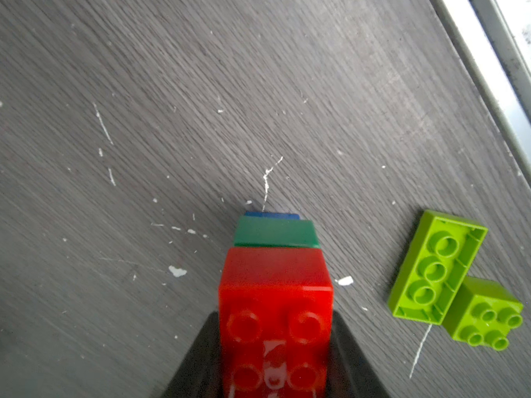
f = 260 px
Q1. Given the lime square brick at pixel (x=484, y=312), is the lime oblong brick at pixel (x=448, y=239) down or up from it in the picture?
A1. up

Q2. Is the gripper to the right or left of the lime oblong brick at pixel (x=448, y=239) in the image?
A2. left

Q3. Quick one: is the gripper right or left of the lime square brick at pixel (x=484, y=312) in the frame?
A3. left

